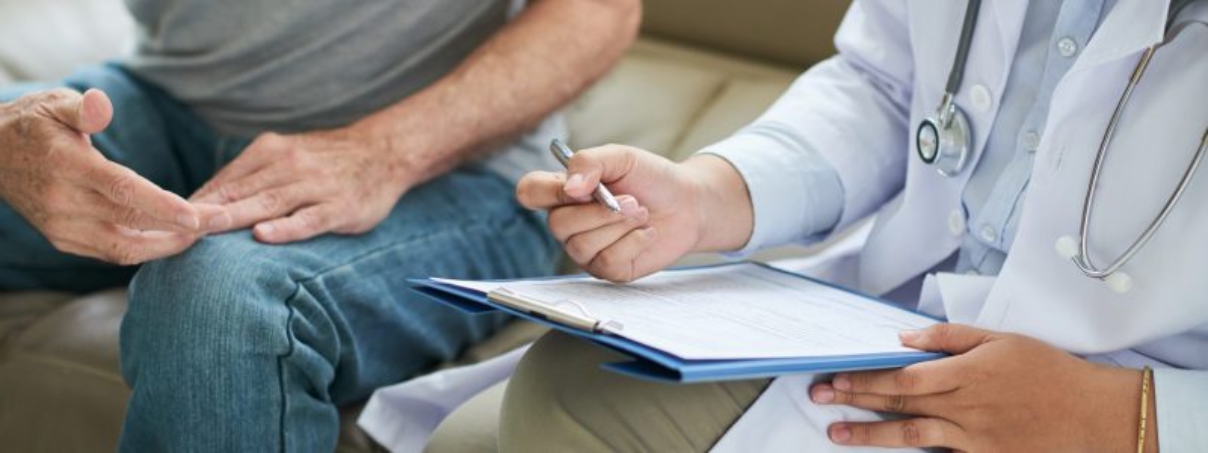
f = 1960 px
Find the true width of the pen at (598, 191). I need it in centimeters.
About 1 centimeter.
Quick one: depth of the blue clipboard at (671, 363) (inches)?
Its depth is about 42 inches.
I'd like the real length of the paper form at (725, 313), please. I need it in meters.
around 0.31 meters
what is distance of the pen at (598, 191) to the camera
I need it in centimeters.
About 126 centimeters from the camera.
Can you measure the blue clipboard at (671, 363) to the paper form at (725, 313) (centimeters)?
My estimate is 15 centimeters.
